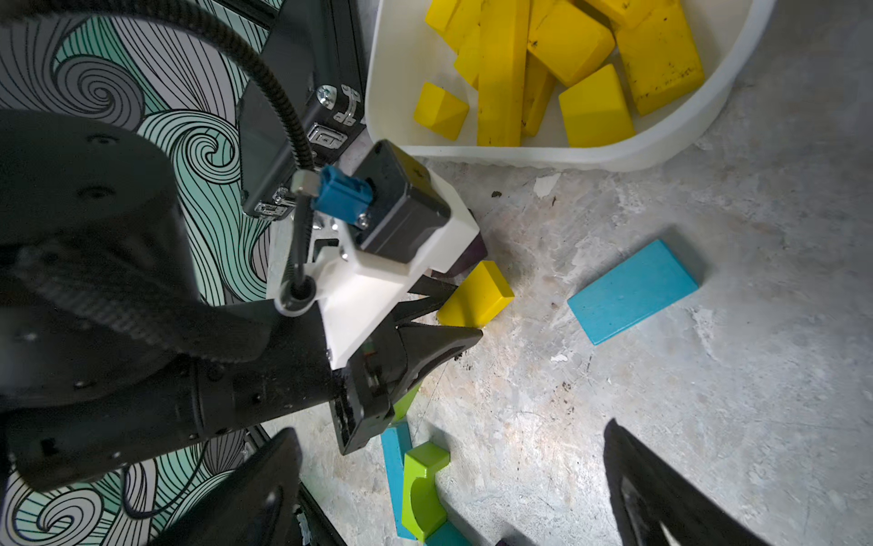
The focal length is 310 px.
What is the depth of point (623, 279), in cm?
17.1
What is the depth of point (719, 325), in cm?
15.5
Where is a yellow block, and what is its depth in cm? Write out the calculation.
Location: (476, 294)
Opposite edges: (460, 285), (493, 319)
Span in the image = √((493 - 460)² + (319 - 285)²) = 47 px
Real span ≈ 3.1 cm
Distance = focal length · real span / span in the image = 310 · 3.1 / 47 = 20.4 cm
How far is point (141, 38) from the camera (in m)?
0.487
